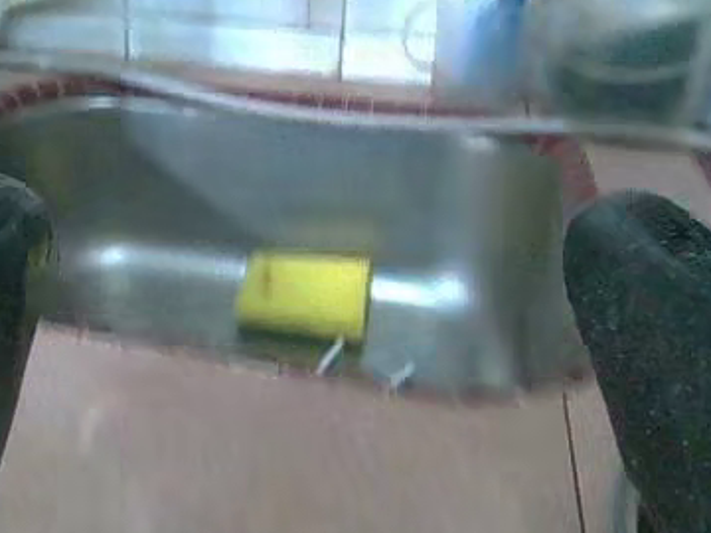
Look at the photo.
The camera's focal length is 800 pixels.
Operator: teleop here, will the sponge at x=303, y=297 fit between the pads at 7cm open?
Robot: nope
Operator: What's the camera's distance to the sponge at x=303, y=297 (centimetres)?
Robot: Its depth is about 59.1cm.
